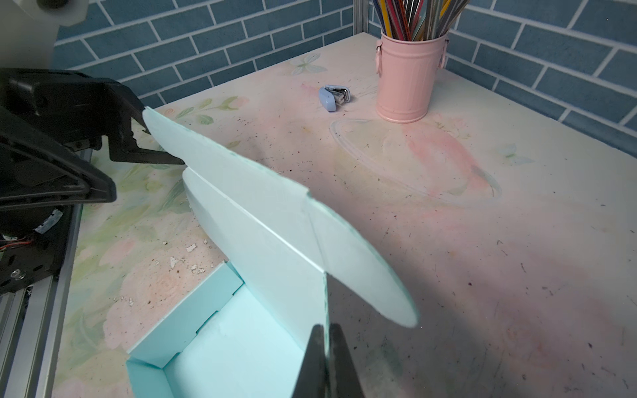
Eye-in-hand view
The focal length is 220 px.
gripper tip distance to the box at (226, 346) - 171 mm
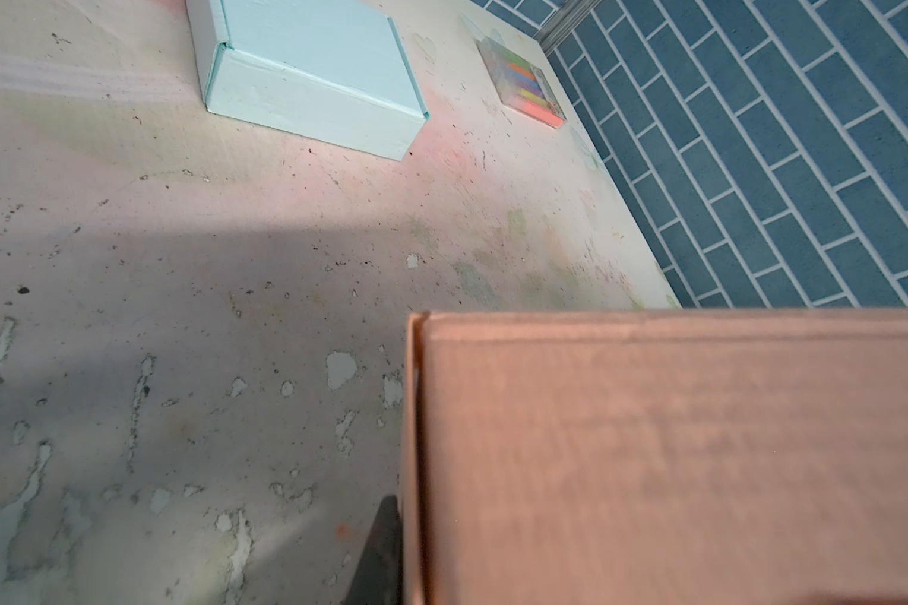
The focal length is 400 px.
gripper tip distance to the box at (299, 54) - 245 mm
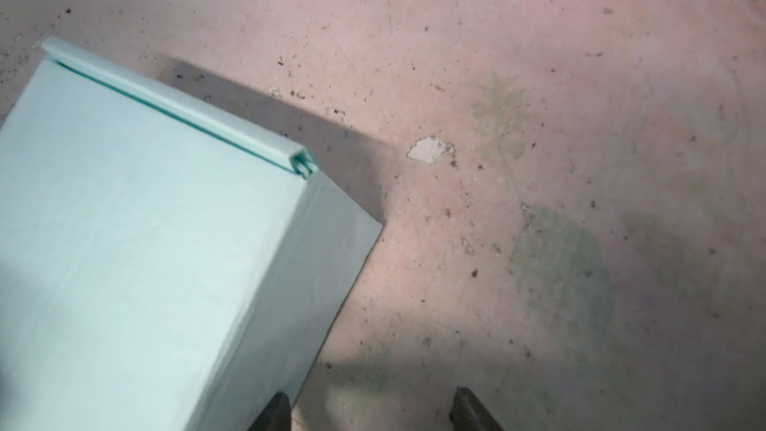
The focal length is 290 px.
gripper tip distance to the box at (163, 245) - 76 mm
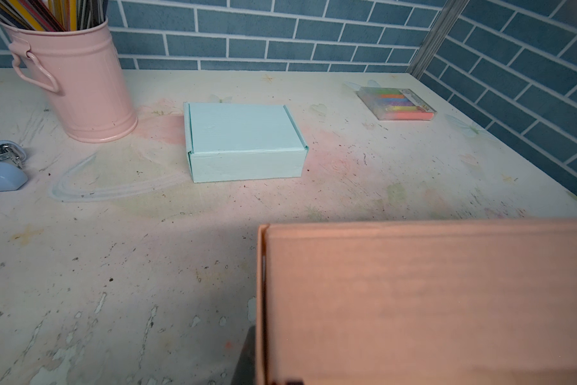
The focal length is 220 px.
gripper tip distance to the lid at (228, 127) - 248 mm
